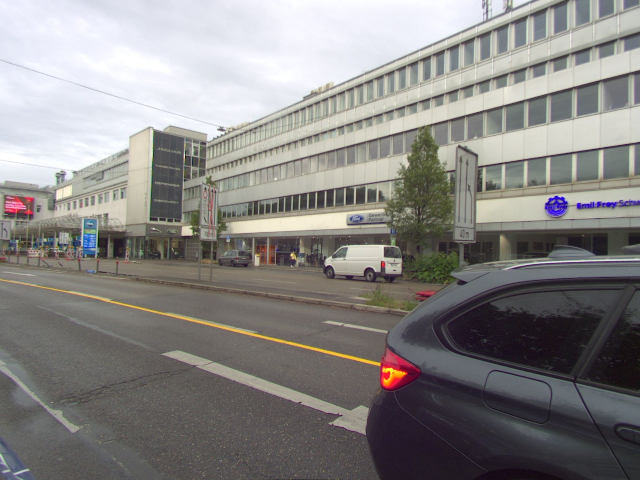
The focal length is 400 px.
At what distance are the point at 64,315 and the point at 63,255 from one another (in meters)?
54.8

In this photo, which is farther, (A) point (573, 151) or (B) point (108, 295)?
(A) point (573, 151)

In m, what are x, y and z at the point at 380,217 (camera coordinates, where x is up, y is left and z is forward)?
(1.69, -4.74, 31.54)

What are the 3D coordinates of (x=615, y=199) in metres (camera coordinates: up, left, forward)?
(1.99, -14.83, 20.67)

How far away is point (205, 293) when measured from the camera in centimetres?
1285

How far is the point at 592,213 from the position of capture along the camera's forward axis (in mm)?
21353

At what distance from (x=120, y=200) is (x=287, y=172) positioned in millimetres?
37907

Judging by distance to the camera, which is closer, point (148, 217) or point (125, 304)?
point (125, 304)

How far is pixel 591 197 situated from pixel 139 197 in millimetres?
56162

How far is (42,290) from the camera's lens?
42.7 ft

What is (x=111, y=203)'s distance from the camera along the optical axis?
6922 centimetres

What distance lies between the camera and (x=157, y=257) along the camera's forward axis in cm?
5926

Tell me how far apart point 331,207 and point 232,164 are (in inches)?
898

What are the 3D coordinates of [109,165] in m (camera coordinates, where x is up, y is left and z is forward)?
(12.96, 37.82, 70.17)

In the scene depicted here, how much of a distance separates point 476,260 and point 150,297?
1130 cm

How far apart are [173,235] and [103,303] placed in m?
52.6

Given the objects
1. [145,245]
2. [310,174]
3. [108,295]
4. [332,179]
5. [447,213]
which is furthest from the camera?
[145,245]

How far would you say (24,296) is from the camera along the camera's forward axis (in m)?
11.5

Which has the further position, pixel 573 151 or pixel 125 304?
pixel 573 151

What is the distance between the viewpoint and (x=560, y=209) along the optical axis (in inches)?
882

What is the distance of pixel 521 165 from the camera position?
2596 cm

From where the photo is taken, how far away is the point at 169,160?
59.9 metres

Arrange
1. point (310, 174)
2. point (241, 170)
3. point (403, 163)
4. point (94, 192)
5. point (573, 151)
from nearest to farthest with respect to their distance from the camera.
1. point (573, 151)
2. point (403, 163)
3. point (310, 174)
4. point (241, 170)
5. point (94, 192)
